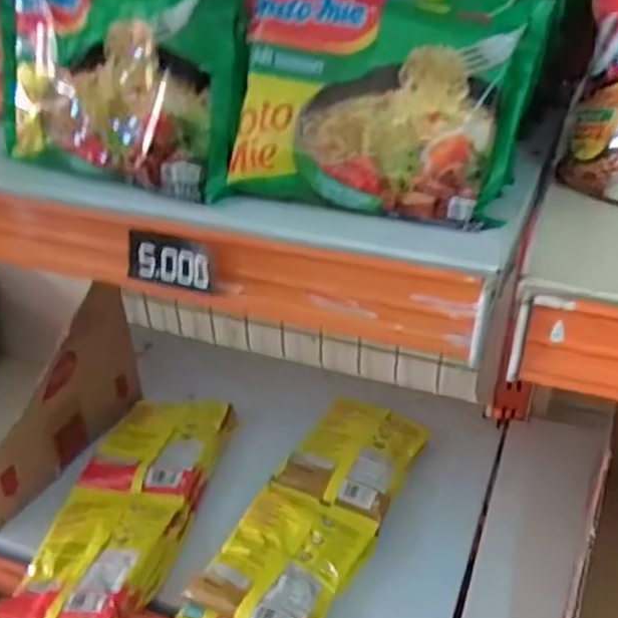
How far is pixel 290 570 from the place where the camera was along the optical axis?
507 mm

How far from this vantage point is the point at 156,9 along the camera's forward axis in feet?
1.05

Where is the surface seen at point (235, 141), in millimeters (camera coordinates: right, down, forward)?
(-35, -80, 334)

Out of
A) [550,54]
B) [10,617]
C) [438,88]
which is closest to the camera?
[438,88]

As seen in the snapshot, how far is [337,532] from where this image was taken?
0.55 meters

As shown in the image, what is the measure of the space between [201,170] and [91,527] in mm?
375

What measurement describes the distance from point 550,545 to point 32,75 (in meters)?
0.51

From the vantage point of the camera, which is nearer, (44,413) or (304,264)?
(304,264)

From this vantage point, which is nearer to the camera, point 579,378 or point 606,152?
point 579,378

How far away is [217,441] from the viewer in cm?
68.5

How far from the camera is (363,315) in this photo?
0.30 m

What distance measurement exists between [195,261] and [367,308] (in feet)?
0.29

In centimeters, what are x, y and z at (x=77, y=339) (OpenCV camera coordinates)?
(-22.1, 3.0, 66.1)

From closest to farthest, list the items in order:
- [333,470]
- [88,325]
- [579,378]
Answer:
[579,378], [333,470], [88,325]

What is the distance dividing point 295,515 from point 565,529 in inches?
9.29

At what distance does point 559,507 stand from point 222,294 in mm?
418

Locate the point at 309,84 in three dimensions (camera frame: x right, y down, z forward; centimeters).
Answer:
(0.1, -10.3, 31.8)

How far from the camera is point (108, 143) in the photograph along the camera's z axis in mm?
346

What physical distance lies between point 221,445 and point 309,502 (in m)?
0.15

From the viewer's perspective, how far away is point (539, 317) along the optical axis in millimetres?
269

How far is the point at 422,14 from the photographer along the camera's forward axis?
315 millimetres

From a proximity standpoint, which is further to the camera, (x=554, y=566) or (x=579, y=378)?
(x=554, y=566)

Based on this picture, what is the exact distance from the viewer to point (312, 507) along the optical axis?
0.57 m
